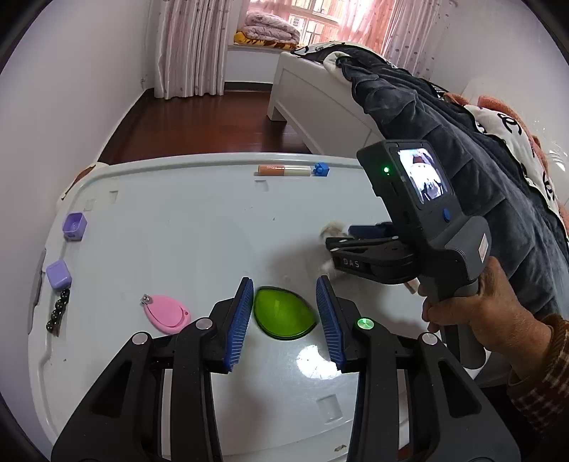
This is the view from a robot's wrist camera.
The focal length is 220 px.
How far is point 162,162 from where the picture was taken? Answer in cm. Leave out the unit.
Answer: 29.5
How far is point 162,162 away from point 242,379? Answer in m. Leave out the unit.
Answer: 0.316
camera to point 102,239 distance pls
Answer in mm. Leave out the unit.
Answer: 200
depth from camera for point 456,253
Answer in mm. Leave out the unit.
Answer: 101
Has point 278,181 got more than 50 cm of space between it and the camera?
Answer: nope
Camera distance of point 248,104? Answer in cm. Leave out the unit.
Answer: 149.1
